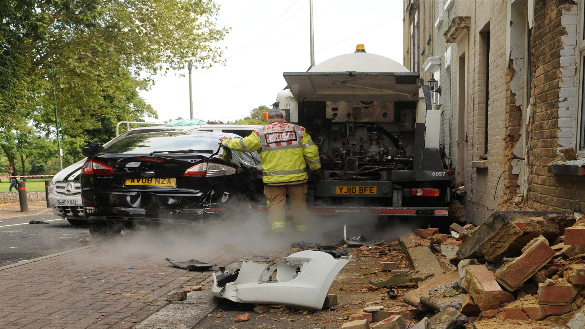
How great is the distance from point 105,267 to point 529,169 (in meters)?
4.59

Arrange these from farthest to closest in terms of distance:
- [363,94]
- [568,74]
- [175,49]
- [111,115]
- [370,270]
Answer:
[111,115] > [175,49] > [363,94] > [370,270] > [568,74]

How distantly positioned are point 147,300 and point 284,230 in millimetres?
3190

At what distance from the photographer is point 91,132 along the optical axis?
4947 cm

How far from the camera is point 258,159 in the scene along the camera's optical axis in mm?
9109

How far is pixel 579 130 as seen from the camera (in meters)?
4.79

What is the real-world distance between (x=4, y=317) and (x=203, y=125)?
277 inches

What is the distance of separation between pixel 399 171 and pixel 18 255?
535 centimetres

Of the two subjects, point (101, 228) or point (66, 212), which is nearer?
point (101, 228)

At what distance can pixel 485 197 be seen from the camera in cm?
857

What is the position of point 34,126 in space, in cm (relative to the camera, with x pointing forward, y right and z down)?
(4909, -2269, -336)

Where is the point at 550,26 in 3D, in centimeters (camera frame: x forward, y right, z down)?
(515, 238, -127)

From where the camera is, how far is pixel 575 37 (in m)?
4.77

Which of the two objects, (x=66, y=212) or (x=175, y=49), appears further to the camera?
(x=175, y=49)

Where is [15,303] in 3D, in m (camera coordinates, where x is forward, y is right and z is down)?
(4.40, -2.19, 1.10)

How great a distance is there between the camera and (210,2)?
2292 cm

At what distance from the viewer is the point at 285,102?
9727 mm

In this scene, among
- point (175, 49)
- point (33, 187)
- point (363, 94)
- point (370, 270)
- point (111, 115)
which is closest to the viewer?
point (370, 270)

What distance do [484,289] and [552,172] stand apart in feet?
6.76

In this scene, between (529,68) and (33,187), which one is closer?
(529,68)

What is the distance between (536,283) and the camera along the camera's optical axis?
3273mm

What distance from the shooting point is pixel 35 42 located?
16797 millimetres

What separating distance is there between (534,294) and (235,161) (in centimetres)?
488
